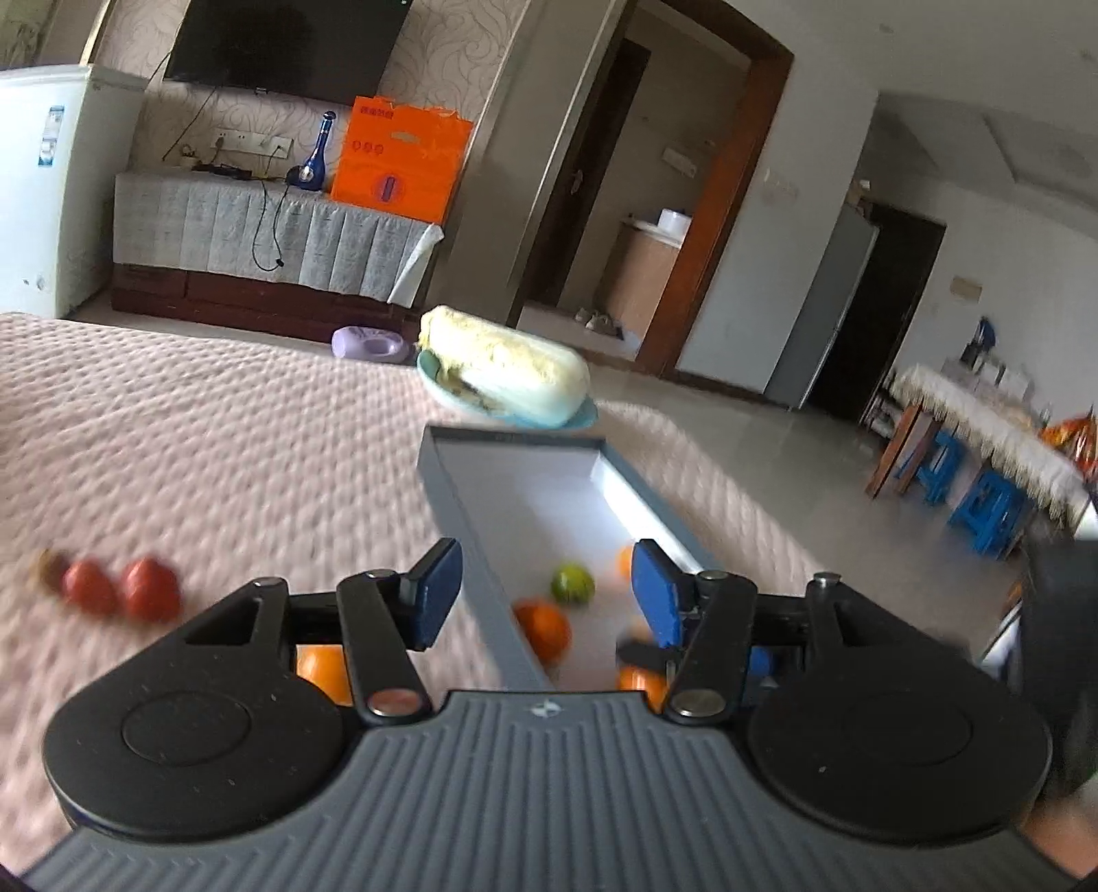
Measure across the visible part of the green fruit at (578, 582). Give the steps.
Real size ~ 2.7 cm
Endpoints: (552, 582), (594, 583)
Size in the image = sqrt((594 - 552)**2 + (583 - 582)**2) = 42 px
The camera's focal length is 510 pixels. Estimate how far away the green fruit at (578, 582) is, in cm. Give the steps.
Depth = focal length * real size / size in the image = 510 * 2.7 / 42 = 32.8 cm
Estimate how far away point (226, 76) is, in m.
1.321
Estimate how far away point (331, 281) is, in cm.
161.6
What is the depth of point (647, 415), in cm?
71.5
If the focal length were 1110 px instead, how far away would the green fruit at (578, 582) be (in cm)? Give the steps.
Depth = focal length * real size / size in the image = 1110 * 2.7 / 42 = 71.4 cm
